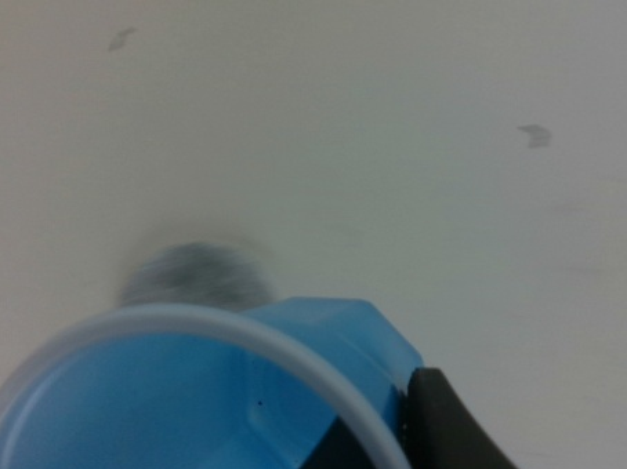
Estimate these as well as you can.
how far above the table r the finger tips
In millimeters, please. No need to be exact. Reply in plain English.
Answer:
To bring its tips level with the table, the hand must descend 185 mm.
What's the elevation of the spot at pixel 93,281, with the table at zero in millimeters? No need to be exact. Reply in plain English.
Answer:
Measured up from the table, the spot at pixel 93,281 is at 0 mm.
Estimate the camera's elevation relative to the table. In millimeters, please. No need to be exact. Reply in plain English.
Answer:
The lens's height over the table is 306 mm.
